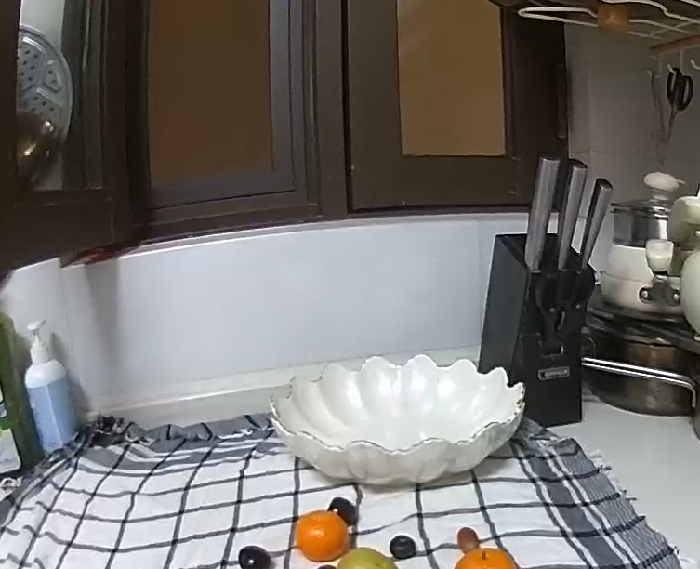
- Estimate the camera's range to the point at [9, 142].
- 493 mm.
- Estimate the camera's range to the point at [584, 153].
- 845 mm.
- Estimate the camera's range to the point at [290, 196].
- 917 mm.
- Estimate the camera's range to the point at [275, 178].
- 913 mm.
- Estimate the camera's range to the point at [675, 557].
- 360 mm.
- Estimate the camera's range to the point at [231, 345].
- 785 mm.
